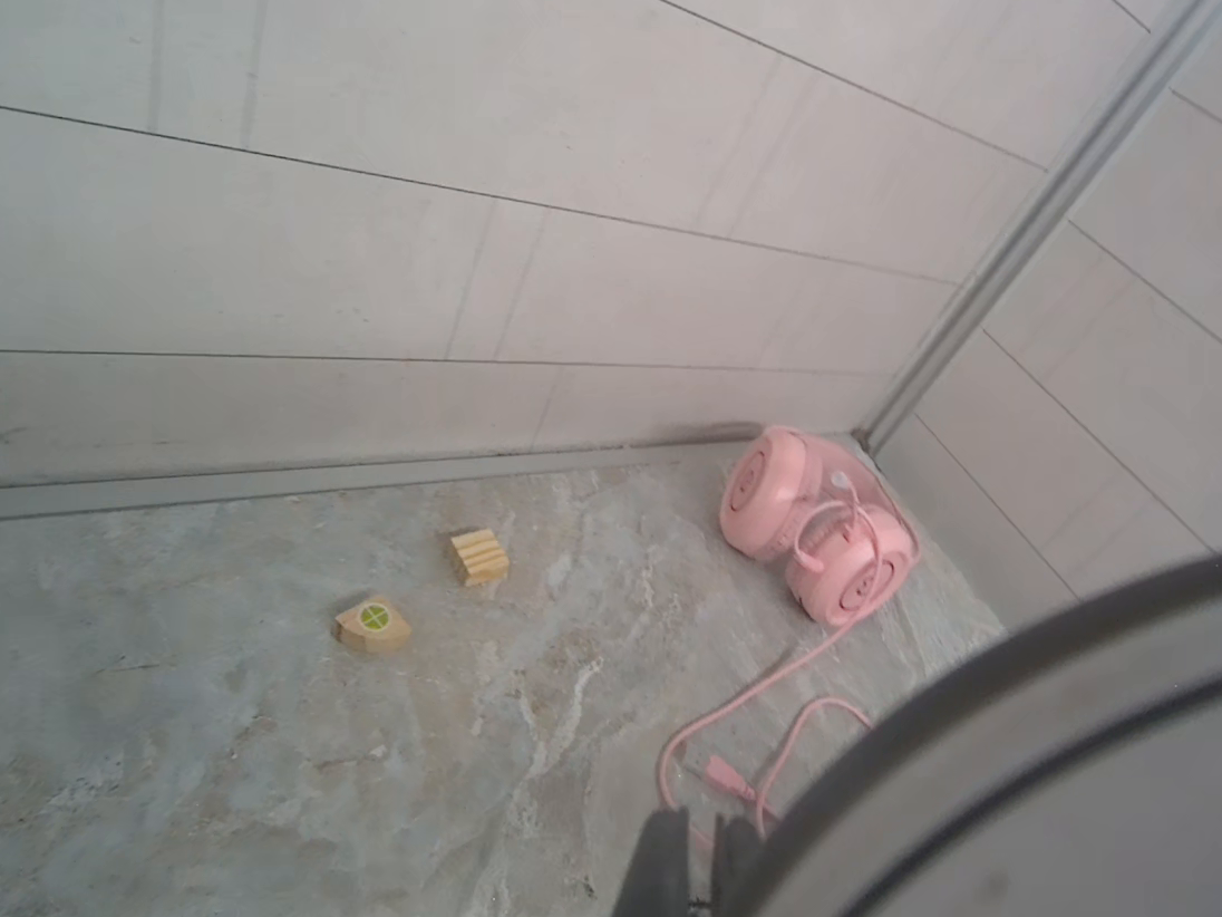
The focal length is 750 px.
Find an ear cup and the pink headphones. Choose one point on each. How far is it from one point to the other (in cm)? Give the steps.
Ear cup: pixel (852, 582), depth ≈ 57.9 cm
Pink headphones: pixel (807, 503), depth ≈ 58.2 cm
Offset across the image ≈ 6.6 cm
Depth offset = 58.2 - 57.9 = 0.3 cm
Straight-line distance = sqrt(offset across the image^2 + depth offset^2) = sqrt(6.6^2 + 0.3^2) = 6.6 cm
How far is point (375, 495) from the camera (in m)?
0.51
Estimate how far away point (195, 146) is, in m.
0.36
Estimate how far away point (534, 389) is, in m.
0.59
